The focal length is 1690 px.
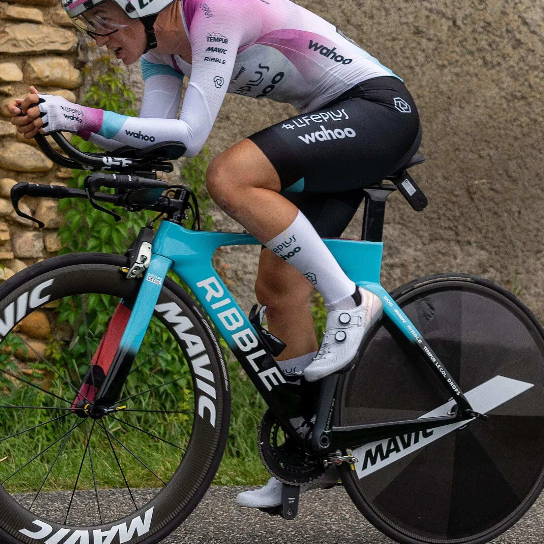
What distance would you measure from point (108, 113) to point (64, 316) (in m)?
3.53

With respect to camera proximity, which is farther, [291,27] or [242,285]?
[242,285]

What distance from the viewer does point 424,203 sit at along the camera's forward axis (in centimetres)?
549

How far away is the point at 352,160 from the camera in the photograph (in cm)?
509

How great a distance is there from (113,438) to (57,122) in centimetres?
158

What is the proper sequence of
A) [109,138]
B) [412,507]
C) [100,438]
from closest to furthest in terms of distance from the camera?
[109,138] < [412,507] < [100,438]

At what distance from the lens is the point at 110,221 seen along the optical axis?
8.50 meters

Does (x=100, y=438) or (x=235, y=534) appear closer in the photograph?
(x=235, y=534)

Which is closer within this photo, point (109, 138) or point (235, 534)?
point (109, 138)

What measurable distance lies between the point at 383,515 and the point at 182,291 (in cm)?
107

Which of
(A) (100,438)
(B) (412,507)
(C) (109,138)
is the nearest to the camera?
(C) (109,138)

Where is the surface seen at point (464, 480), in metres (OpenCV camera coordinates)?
(0.64, 0.69, 5.62)

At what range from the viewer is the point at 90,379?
4.89m

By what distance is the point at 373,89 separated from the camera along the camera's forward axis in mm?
5316

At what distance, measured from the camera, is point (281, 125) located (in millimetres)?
5045

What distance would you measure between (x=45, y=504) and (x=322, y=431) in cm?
135

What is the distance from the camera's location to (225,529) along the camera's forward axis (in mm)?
5809

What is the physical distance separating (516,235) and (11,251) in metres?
3.02

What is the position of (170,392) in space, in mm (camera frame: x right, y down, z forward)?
(-506, 602, 8422)

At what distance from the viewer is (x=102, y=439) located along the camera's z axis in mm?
7780

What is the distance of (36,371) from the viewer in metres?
8.33

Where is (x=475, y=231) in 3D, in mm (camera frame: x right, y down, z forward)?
(1174, -236, 9766)

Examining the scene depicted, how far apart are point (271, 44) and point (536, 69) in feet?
16.2
